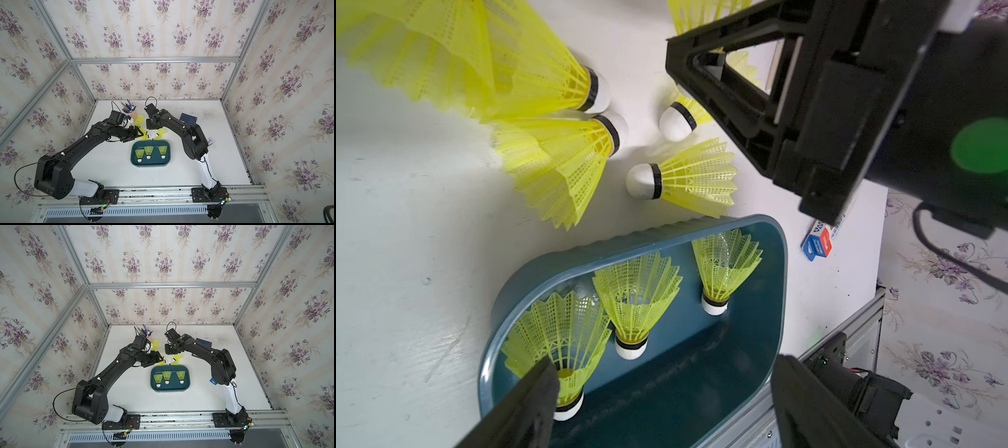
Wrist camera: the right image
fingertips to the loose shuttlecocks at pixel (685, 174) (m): 0.146
